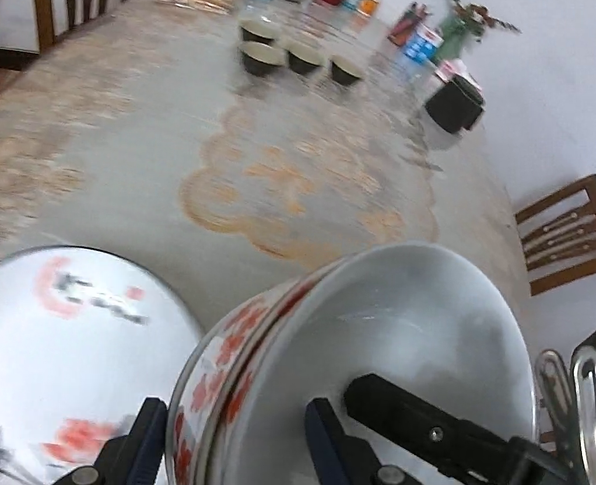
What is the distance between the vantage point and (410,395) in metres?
0.118

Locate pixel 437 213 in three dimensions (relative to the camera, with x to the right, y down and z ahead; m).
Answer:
(0.199, -0.048, 0.483)

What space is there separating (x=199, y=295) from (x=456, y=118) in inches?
24.99

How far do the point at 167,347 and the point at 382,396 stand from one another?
0.469 feet

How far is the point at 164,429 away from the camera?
9.4 centimetres

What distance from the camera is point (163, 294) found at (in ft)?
0.682

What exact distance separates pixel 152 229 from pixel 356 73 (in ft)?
1.418

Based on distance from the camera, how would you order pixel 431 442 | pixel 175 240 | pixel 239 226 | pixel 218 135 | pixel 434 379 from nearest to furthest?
1. pixel 431 442
2. pixel 434 379
3. pixel 175 240
4. pixel 239 226
5. pixel 218 135

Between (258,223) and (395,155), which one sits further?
(395,155)

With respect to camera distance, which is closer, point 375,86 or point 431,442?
point 431,442

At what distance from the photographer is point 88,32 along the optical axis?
15.08 inches

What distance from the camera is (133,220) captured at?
26.9 centimetres

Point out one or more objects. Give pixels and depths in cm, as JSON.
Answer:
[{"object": "plate", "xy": [55, 359], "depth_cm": 17.5}, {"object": "tablecloth", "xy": [144, 149], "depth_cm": 31.1}]

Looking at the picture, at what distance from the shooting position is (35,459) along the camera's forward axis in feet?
0.436

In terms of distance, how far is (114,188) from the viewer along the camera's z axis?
276 millimetres

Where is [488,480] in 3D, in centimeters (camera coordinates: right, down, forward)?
(6.4, 6.7, 8.2)

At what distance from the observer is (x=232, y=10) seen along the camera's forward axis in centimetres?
56.9

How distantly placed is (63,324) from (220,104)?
0.988 ft
